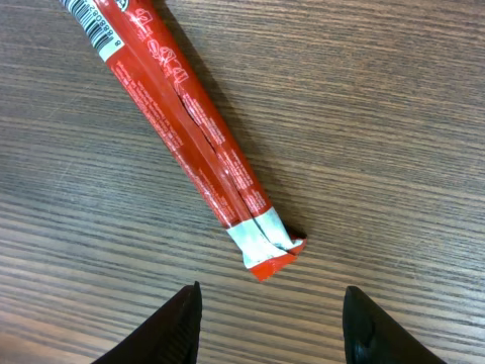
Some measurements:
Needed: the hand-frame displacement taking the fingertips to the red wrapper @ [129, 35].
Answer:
The gripper-frame move from the fingertips to the red wrapper is 5.2 cm to the left, 7.0 cm up and 5.8 cm forward.
